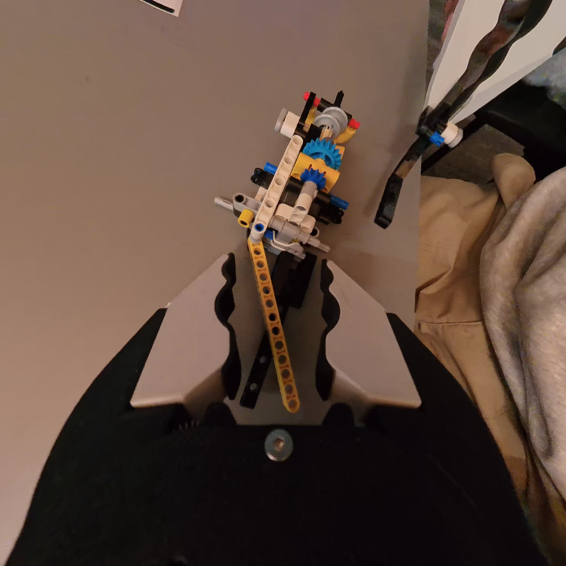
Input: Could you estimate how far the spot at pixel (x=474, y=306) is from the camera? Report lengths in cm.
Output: 22.8 centimeters
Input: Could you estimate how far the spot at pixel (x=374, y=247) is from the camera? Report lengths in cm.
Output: 19.4 centimeters
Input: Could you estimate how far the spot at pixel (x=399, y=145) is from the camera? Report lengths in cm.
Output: 22.3 centimeters
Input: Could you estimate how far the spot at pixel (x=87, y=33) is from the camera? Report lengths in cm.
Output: 16.4 centimeters
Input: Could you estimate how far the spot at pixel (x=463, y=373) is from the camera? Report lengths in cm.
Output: 22.3 centimeters
